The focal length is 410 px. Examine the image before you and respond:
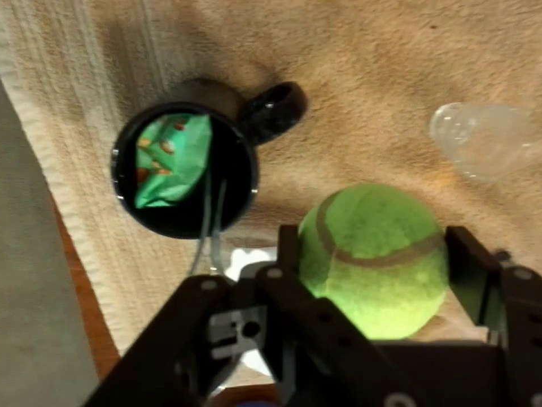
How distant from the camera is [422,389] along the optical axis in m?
0.081

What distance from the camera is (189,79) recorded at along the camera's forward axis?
0.975 feet

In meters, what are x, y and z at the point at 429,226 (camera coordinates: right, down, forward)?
(0.057, 0.008, 0.147)

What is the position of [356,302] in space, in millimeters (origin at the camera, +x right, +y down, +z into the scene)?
(29, 34, 139)

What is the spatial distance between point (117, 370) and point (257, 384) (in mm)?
371

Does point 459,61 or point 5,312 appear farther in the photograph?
point 5,312

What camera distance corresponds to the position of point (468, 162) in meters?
0.329

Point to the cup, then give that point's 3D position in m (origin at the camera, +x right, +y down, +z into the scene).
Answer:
[480, 139], at (0.167, -0.051, 0.322)

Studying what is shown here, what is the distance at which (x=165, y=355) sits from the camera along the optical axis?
9.0 centimetres

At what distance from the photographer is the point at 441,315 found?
0.371 metres

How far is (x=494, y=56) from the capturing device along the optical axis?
29.6 centimetres

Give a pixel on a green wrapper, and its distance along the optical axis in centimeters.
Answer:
(173, 161), 24.6 centimeters

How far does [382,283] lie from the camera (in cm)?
13.7

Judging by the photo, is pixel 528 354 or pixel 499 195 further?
pixel 499 195

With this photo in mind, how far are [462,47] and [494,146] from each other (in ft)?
0.278

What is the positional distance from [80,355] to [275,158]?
4.503ft

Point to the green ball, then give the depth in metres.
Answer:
(376, 277), 0.137 metres

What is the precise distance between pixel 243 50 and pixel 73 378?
4.953 feet

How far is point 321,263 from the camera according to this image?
144 mm

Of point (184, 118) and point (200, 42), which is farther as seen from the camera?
point (200, 42)
